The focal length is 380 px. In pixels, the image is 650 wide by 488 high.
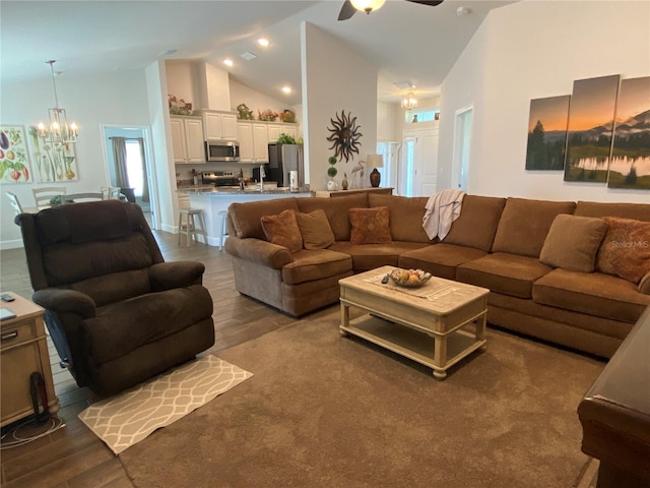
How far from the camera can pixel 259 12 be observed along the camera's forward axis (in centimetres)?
500

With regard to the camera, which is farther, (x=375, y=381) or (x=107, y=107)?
(x=107, y=107)

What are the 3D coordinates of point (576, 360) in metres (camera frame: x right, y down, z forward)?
(1.71, 0.79, 2.58)

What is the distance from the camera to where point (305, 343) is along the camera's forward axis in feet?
9.43

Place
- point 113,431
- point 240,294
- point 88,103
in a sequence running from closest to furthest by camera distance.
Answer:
point 113,431 < point 240,294 < point 88,103

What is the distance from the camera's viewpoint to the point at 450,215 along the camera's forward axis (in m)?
3.94

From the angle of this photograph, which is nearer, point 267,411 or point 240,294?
point 267,411

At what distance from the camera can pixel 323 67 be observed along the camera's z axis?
235 inches

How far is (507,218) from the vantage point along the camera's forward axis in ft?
11.7

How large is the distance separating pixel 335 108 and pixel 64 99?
469cm

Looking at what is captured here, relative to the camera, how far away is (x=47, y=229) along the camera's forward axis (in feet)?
7.92

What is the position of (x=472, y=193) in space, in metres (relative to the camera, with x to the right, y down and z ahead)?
(2.05, -0.70, 5.26)

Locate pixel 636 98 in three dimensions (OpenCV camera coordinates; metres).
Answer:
(3.08, -1.44, 3.74)

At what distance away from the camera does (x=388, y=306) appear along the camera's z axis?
102 inches

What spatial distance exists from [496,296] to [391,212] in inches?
66.2

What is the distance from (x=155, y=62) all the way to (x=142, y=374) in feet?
21.2

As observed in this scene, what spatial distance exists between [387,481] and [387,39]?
5930 mm

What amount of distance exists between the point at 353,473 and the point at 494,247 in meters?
2.62

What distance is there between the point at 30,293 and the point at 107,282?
220cm

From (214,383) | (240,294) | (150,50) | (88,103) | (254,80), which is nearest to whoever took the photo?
(214,383)

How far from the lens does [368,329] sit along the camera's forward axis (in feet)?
9.45

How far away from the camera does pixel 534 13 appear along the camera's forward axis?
429 cm

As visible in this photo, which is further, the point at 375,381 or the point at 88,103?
the point at 88,103
